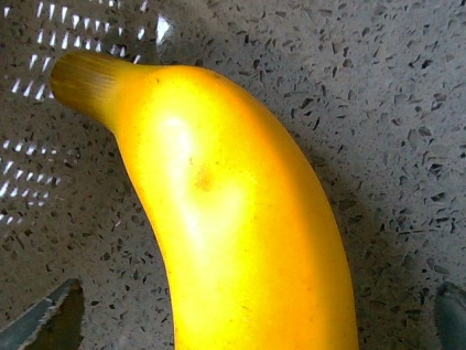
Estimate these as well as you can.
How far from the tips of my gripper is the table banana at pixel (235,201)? About 27 mm.
